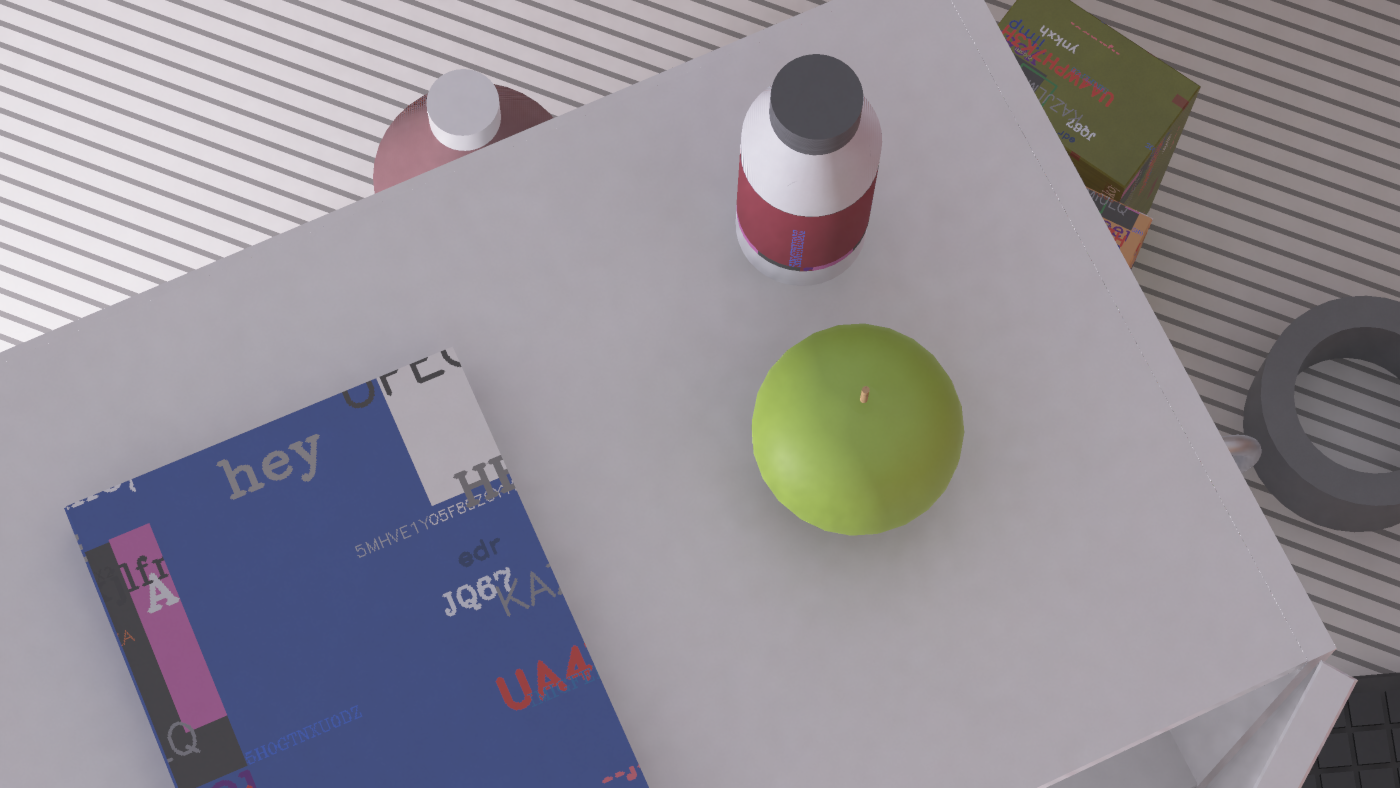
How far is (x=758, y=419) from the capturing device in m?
1.018

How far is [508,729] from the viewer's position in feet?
3.310

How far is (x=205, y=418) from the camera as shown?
41.80 inches

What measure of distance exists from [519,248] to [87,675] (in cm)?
21.2

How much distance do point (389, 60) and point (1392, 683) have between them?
1.983 feet

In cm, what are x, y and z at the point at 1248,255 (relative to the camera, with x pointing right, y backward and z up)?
(28.4, -157.5, 7.2)

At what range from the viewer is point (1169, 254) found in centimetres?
157.4

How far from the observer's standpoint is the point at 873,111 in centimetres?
101.4

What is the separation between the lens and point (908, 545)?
105.1 centimetres

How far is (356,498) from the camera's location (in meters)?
1.033

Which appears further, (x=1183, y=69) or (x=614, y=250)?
(x=1183, y=69)

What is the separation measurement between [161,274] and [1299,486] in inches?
23.03

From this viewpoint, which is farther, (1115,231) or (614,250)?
(1115,231)

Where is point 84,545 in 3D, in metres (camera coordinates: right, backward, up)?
(-0.207, -1.026, -0.051)

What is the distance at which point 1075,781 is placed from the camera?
4.105 ft

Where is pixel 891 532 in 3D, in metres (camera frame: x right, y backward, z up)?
(0.066, -1.052, -0.048)

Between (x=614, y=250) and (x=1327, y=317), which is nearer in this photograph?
(x=614, y=250)

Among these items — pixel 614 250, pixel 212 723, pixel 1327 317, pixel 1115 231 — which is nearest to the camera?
pixel 212 723

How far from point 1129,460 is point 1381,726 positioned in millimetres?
481

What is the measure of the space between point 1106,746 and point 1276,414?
502 mm

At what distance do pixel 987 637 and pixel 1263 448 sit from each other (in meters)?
0.508

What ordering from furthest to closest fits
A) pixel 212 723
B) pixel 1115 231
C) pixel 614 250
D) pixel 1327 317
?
pixel 1327 317
pixel 1115 231
pixel 614 250
pixel 212 723

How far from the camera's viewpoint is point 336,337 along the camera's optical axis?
107.2 cm
